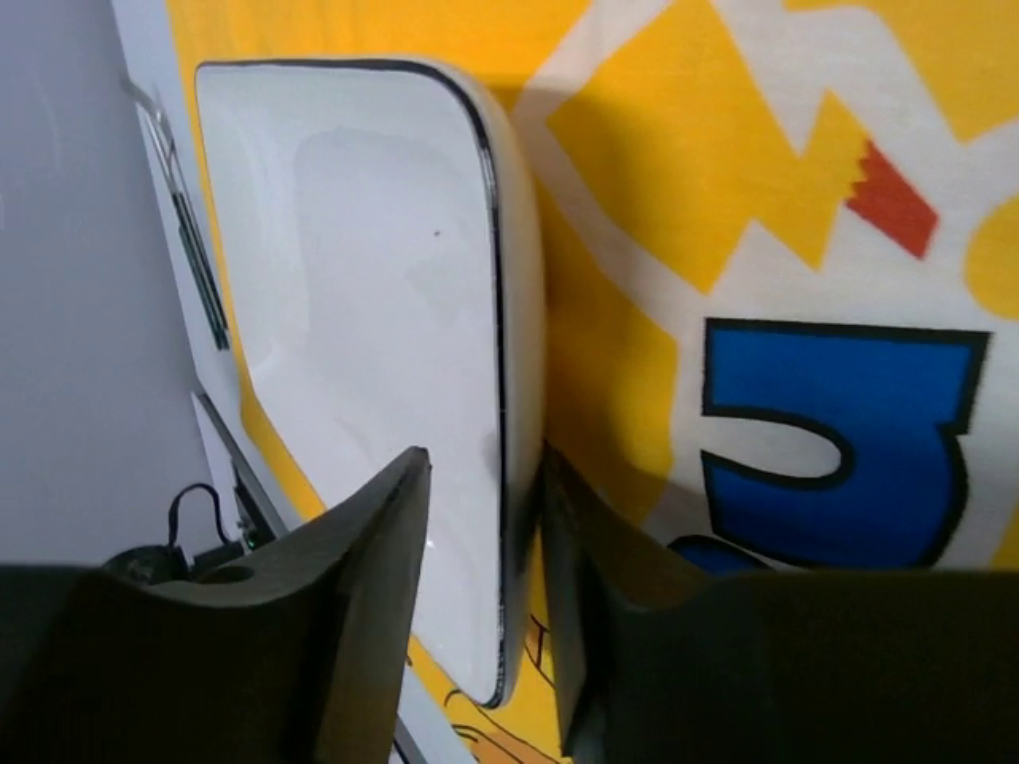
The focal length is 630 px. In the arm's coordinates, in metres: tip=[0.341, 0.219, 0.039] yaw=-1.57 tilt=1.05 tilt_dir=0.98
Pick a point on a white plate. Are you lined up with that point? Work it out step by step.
White plate: pixel (373, 198)
Going straight down, the gripper lands at: (556, 437)
Offset right in the image ~ -0.063 m
Offset up in the image ~ 0.056 m
Image right, in the arm's axes = (cos(yaw), sin(yaw)) = (cos(-1.57), sin(-1.57)) = (0.001, -1.000)
Image up, in the arm's axes = (-sin(yaw), cos(yaw)) = (1.000, 0.001)
Move = offset right * image right + offset up * image up = -0.063 * (0.001, -1.000) + 0.056 * (1.000, 0.001) = (0.056, 0.063) m
Target = tip + move = (0.341, 0.219) + (0.056, 0.063) = (0.397, 0.282) m
Distance to move = sqrt(0.056**2 + 0.063**2) = 0.084 m
Lined up (within 0.02 m)? 0.084 >= 0.02, so no
